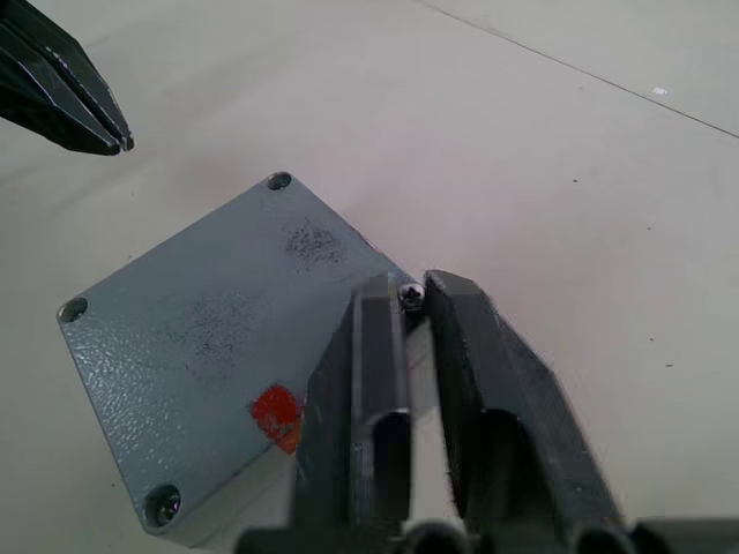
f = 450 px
How far off is the spot at pixel [298, 266] from whoever took this picture? No need to be exact. Reply in plain English. Answer: Its depth is about 12 centimeters.
How far off is the small screw located at [411, 296] from whoever took this picture? No need to be exact. Reply in plain English. Answer: Its depth is about 10 centimeters.
How far off is the spot at pixel [87, 306] from whoever took this picture? No need to be exact. Reply in plain English. Answer: Its depth is about 12 centimeters.
How far off is the spot at pixel [74, 115] from whoever took this picture? No need to be exact. Reply in plain English. Answer: Its depth is about 14 centimeters.
How far off is the spot at pixel [395, 360] from whoever took this picture? No need to be exact. Reply in plain English. Answer: Its depth is about 7 centimeters.
